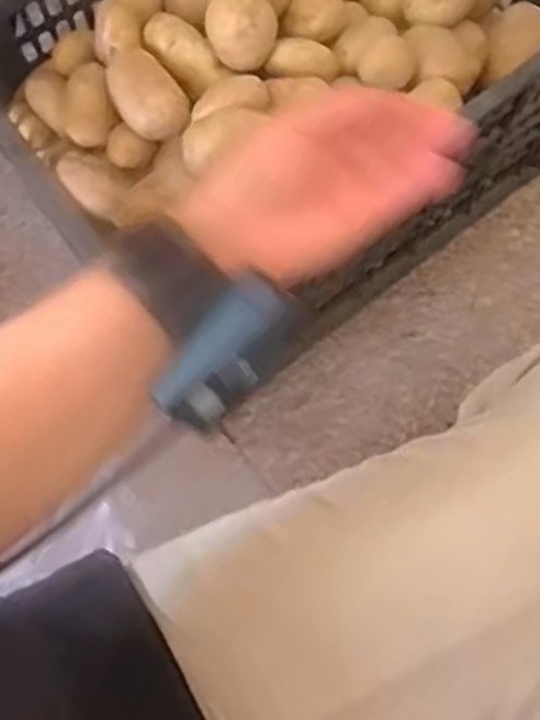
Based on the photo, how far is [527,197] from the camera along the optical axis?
0.893m

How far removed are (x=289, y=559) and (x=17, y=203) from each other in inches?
25.83

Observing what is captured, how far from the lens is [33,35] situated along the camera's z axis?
0.715m

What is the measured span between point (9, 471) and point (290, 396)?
20.56 inches

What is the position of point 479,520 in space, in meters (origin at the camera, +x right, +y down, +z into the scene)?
(0.087, 0.065, 0.366)

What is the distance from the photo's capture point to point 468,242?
880mm

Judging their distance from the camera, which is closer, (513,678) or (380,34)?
(513,678)

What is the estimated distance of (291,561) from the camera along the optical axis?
399 mm

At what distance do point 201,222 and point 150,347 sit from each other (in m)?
0.059

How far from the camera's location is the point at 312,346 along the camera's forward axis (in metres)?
0.861

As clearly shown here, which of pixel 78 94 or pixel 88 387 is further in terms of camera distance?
pixel 78 94

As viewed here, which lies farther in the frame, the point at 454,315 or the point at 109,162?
the point at 454,315

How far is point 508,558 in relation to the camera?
1.186 ft

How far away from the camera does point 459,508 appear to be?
0.369m

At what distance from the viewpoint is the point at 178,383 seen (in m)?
0.348

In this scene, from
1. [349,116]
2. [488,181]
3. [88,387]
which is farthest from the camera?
[488,181]

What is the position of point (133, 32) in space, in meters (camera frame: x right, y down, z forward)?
(-0.115, -0.275, 0.675)

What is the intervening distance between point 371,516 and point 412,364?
1.635 ft

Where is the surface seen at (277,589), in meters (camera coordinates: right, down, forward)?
(0.003, 0.101, 0.399)

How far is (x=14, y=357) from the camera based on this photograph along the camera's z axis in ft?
1.172

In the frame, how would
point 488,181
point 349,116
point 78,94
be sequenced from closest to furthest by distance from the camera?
point 349,116, point 78,94, point 488,181

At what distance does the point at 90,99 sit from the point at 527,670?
0.506 metres

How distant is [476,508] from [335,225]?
13.9cm
